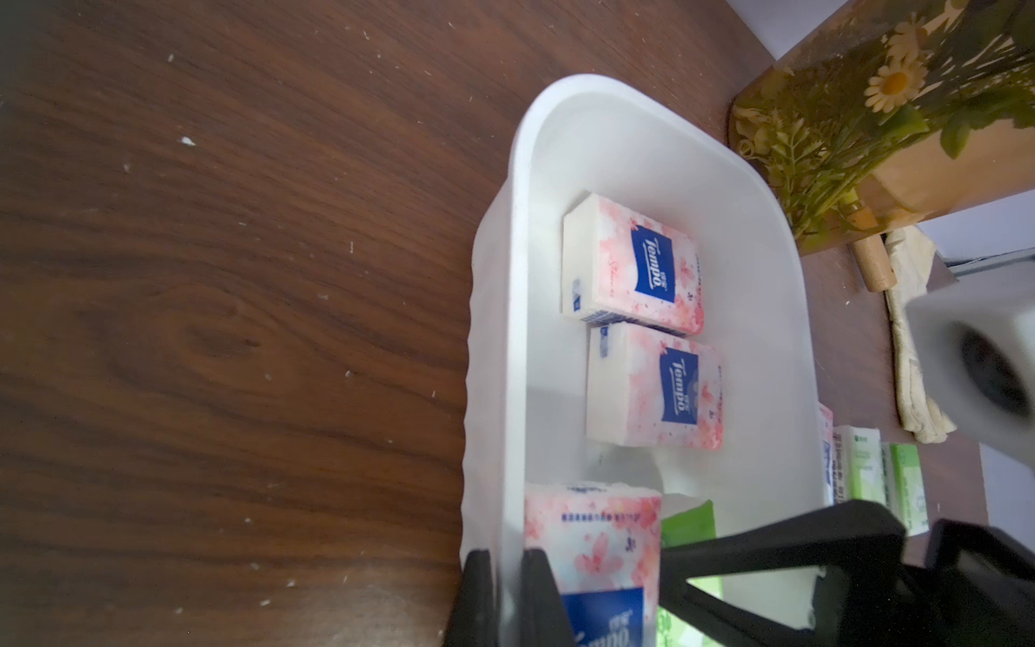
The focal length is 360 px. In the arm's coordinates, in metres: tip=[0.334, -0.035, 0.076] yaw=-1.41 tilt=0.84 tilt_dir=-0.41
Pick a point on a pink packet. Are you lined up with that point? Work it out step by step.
Pink packet: at (655, 376)
Where the gripper would land if lowered straight down: (442, 515)
Error right in the image ≈ 0.092 m
Error up in the image ≈ 0.055 m
Image right, in the arm's axes = (cos(yaw), sin(yaw)) = (cos(-1.41), sin(-1.41)) = (0.160, -0.987)
Image up, in the arm's axes = (-sin(yaw), cos(yaw)) = (0.987, 0.160)
Move = error right × image right + error up × image up = 0.092 × (0.160, -0.987) + 0.055 × (0.987, 0.160) = (0.069, -0.082) m
Goal = tip + move = (0.334, -0.035) + (0.069, -0.082) = (0.403, -0.117) m
Length of the move = √(0.069² + (-0.082)²) = 0.107 m
Lined up (within 0.02 m)? 0.107 ≥ 0.02, so no
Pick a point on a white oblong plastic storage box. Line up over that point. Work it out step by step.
White oblong plastic storage box: at (598, 140)
Where the gripper would land if lowered straight down: (442, 515)
Error right in the image ≈ 0.048 m
Error up in the image ≈ 0.148 m
Image right, in the arm's axes = (cos(yaw), sin(yaw)) = (cos(-1.41), sin(-1.41)) = (0.160, -0.987)
Image up, in the arm's axes = (-sin(yaw), cos(yaw)) = (0.987, 0.160)
Move = error right × image right + error up × image up = 0.048 × (0.160, -0.987) + 0.148 × (0.987, 0.160) = (0.154, -0.024) m
Goal = tip + move = (0.334, -0.035) + (0.154, -0.024) = (0.488, -0.059) m
Length of the move = √(0.154² + (-0.024)²) = 0.156 m
Lined up to begin with (within 0.02 m)? 0.156 ≥ 0.02, so no
